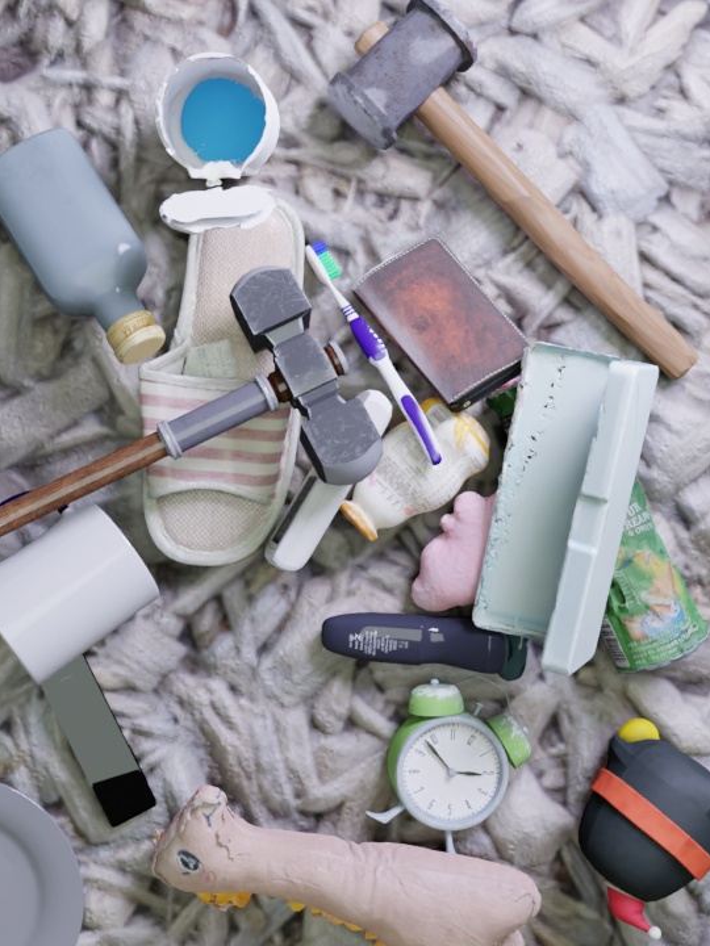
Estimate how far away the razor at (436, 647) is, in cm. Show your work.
Opposite edges: (321, 628), (526, 654)
Real size parallel to the image plane ≈ 14.4 cm
Apparent size = √((526 − 321)² + (654 − 628)²) = 207 px
Focal length ≈ 1210 px
Depth = focal length × real size / apparent size = 1210 × 14.4 / 207 = 84.2 cm
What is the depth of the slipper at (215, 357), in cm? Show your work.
Opposite edges: (224, 228), (215, 565)
Real size parallel to the image plane ≈ 23.0 cm
Apparent size = √((224 − 215)² + (565 − 228)²) = 337 px
Depth = focal length × real size / apparent size = 1210 × 23.0 / 337 = 82.6 cm
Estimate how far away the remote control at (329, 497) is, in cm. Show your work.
Opposite edges: (386, 397), (282, 571)
Real size parallel to the image plane ≈ 13.8 cm
Apparent size = √((386 − 282)² + (571 − 397)²) = 203 px
Depth = focal length × real size / apparent size = 1210 × 13.8 / 203 = 82.3 cm
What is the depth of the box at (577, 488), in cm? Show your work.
Opposite edges: (608, 355), (545, 668)
Real size parallel to the image plane ≈ 20.5 cm
Apparent size = √((608 − 545)² + (668 − 355)²) = 319 px
Depth = focal length × real size / apparent size = 1210 × 20.5 / 319 = 77.8 cm
